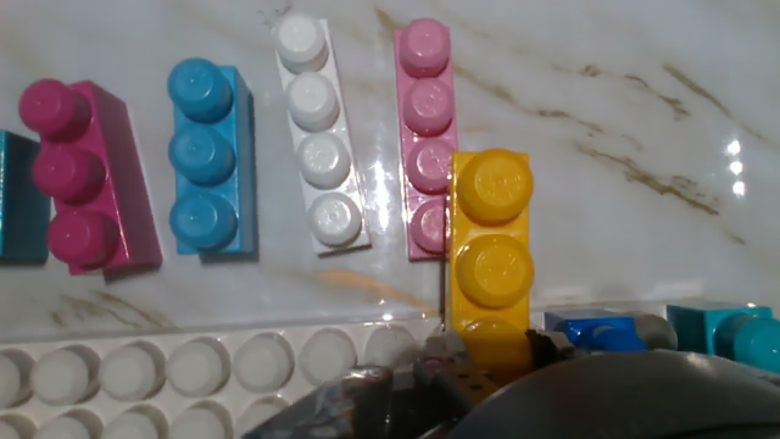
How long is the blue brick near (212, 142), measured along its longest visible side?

3.6 in

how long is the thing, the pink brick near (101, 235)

3.6 in

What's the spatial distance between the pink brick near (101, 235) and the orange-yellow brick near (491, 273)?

7.2 in

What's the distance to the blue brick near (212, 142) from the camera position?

10.2 in

